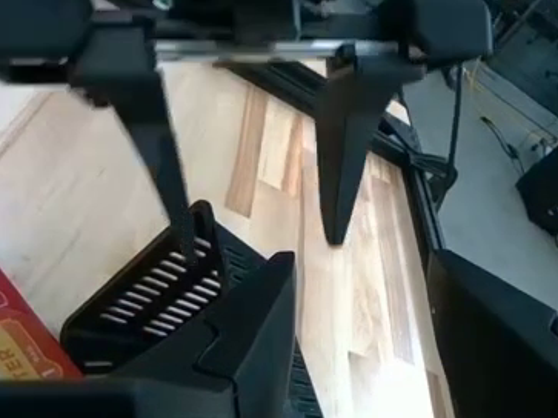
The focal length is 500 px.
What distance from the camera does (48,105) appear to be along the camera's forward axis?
360 mm

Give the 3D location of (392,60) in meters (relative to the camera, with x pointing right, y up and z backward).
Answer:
(0.044, 0.058, -0.190)

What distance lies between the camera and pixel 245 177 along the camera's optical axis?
0.42 m

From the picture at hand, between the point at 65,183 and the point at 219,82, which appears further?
the point at 219,82

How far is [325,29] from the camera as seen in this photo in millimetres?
192

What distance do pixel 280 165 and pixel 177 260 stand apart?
0.825 ft

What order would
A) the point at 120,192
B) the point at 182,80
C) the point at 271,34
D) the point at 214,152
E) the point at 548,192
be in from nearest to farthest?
1. the point at 271,34
2. the point at 120,192
3. the point at 214,152
4. the point at 182,80
5. the point at 548,192

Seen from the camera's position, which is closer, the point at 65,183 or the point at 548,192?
the point at 65,183

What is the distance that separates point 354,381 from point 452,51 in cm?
23.7

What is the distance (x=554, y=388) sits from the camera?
0.193 feet

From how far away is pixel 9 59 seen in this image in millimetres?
151

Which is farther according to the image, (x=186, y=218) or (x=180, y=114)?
(x=180, y=114)

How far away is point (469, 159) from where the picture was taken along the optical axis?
3.32 meters

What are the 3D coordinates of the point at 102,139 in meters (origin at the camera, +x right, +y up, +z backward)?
(-0.124, 0.050, -0.366)

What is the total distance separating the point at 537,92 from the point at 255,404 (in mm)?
4847

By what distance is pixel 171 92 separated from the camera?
1.475 feet

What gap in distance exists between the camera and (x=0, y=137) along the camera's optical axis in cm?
32.1

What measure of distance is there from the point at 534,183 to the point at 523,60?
56.03 inches

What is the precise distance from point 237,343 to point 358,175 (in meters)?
0.14

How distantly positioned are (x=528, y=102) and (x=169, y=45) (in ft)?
15.92

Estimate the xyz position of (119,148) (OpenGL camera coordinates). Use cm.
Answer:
(-11.3, 4.4, -36.9)

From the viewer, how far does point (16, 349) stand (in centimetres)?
22.2

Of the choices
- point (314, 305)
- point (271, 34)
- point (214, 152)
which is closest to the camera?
point (271, 34)
